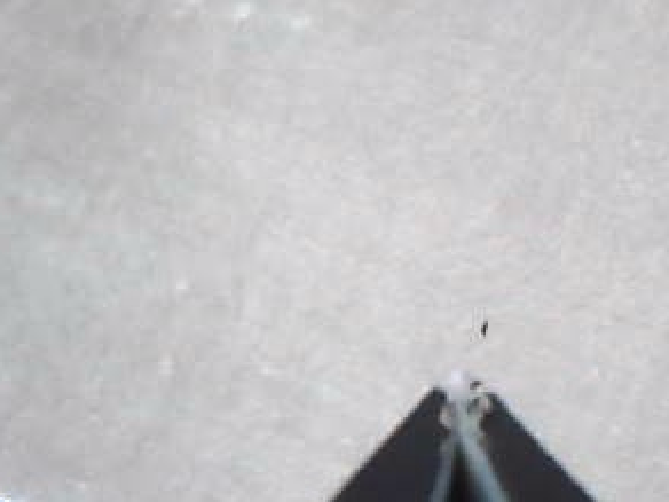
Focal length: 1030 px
Along the viewing direction, how far away is the surface at <136, 159>?
A: 27.3 centimetres B: 44.8 centimetres
B: 44.8 centimetres
The surface at <129, 354> is less than 20 centimetres from camera, true?
A: No B: Yes
A: No
please estimate depth for the surface at <296, 493>
A: 4.2 centimetres B: 40.4 centimetres C: 19.1 centimetres D: 9.0 centimetres
B: 40.4 centimetres
What is the depth value of the surface at <19, 461>?
A: 42.2 centimetres B: 21.6 centimetres
A: 42.2 centimetres
How far is the surface at <19, 218> from me, looking through this camera?
A: 101.6 centimetres B: 67.5 centimetres C: 29.8 centimetres D: 44.8 centimetres
D: 44.8 centimetres
